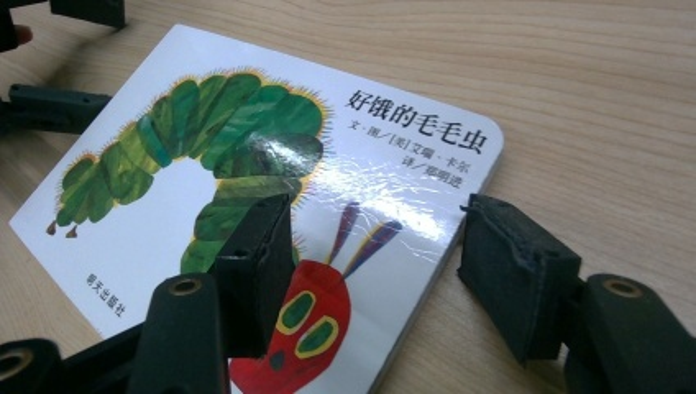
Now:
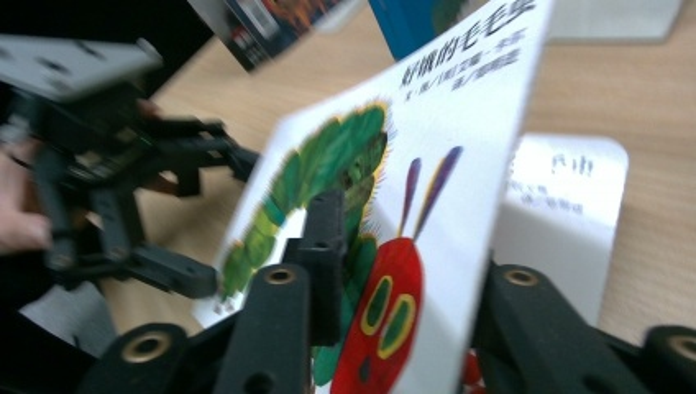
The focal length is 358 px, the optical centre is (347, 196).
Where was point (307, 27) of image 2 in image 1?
out of view
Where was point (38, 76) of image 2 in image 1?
out of view
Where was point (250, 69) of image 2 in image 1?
out of view
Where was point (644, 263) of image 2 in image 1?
[583, 119]
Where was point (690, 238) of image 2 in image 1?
[628, 88]
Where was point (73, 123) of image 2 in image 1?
out of view
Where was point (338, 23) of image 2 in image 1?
out of view
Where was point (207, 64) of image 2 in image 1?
out of view
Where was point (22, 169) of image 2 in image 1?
out of view
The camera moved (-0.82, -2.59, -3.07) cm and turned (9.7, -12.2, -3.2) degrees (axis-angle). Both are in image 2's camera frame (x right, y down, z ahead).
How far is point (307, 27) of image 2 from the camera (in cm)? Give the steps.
Same point in image 1: out of view, so can't triangulate
Depth by eye ≈ 38.8 cm
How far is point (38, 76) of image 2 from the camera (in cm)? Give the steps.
Same point in image 1: out of view, so can't triangulate
Depth by eye ≈ 17.2 cm
